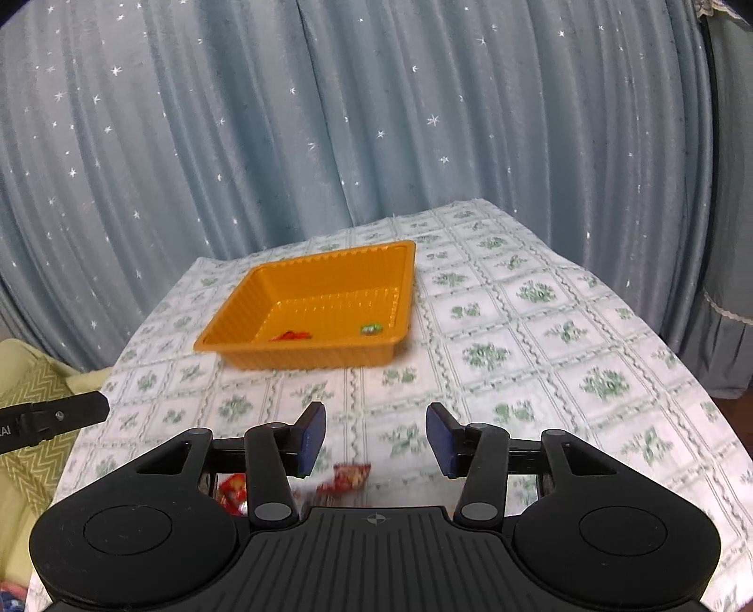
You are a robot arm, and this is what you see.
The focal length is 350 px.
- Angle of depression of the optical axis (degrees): 32
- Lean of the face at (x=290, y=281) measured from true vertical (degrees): 11
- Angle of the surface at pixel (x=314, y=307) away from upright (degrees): 86
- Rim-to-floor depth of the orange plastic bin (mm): 65
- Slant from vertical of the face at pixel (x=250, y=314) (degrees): 15
